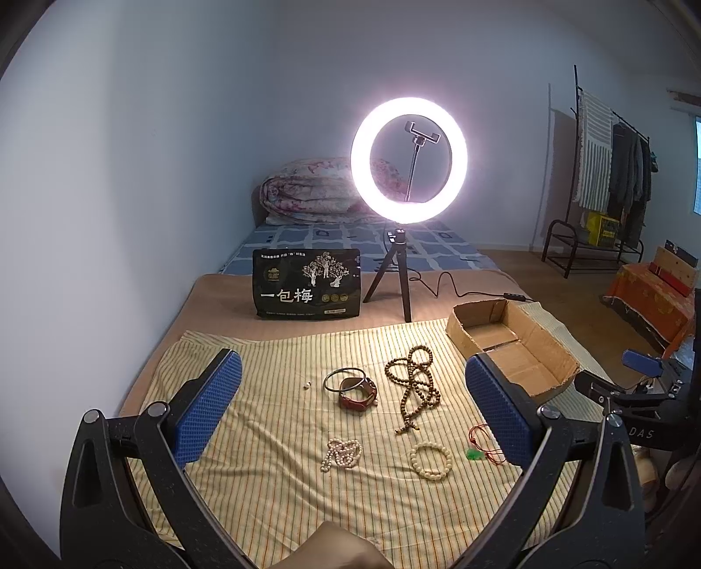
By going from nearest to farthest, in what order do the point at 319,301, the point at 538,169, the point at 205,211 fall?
the point at 319,301 → the point at 205,211 → the point at 538,169

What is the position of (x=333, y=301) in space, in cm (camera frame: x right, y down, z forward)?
(-3.8, 5.3, 57.3)

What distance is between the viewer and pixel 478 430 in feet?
1.053

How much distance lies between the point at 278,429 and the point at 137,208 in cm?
47.4

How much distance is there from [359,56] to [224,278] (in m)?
1.585

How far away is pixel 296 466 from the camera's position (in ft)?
0.910

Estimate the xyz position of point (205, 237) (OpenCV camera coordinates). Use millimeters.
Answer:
(-446, -119, 735)

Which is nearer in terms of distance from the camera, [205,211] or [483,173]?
[205,211]

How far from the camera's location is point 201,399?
0.076m

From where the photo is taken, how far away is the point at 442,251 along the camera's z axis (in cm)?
102.9

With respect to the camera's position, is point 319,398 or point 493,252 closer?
point 319,398

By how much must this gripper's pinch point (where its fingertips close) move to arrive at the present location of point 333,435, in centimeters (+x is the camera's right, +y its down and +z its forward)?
(-2.4, 18.6, 19.7)

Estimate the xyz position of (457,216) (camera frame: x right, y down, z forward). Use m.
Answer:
(0.790, -0.445, 1.867)

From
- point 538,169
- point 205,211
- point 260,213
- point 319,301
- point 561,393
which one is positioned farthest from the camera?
point 538,169

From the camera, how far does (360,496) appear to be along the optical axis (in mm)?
245

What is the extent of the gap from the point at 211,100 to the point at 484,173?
1808 millimetres

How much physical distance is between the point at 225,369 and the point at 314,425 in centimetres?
30.3

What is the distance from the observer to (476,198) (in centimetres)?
181.0

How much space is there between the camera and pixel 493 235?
194.9 cm

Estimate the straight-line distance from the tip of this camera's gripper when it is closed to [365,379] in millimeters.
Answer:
299

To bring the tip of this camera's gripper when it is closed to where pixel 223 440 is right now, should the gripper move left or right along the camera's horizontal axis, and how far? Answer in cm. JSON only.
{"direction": "left", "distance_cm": 18.0}

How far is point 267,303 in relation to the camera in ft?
1.833

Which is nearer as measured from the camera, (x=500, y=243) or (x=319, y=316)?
(x=319, y=316)

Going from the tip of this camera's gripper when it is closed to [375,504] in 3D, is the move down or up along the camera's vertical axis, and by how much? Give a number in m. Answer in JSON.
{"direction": "down", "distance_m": 0.236}

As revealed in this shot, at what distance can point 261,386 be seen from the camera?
39.7cm

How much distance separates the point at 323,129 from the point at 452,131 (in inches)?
50.18

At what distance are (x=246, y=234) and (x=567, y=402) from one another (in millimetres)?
1290
